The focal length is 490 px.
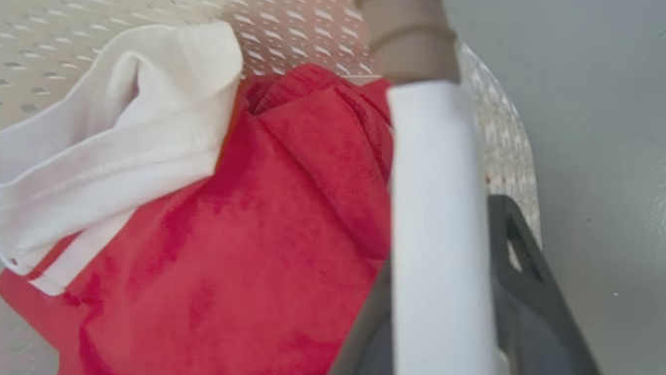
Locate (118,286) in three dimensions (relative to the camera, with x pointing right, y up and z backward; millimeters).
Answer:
(-72, -34, -186)

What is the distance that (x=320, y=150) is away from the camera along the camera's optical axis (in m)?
0.18

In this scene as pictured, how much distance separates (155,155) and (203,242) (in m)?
0.03

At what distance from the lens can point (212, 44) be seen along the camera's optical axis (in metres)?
0.18

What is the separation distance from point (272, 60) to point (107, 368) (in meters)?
0.12

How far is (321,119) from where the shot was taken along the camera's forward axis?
0.583 feet

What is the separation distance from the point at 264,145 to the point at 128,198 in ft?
0.16

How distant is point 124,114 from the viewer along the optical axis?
17.7 cm

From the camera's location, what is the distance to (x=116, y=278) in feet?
0.62

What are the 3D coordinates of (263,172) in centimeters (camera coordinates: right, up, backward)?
(-2.3, 0.5, -17.6)

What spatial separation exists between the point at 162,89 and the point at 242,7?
0.04m

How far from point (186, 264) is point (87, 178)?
0.142 feet

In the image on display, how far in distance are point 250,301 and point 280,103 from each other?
72mm

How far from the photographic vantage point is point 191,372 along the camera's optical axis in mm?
174

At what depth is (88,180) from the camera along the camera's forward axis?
0.593 ft

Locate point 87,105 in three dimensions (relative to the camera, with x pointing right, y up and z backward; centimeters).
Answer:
(-8.1, 2.8, -18.1)

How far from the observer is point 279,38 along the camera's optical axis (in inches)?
7.47

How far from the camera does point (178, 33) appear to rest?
0.18 m
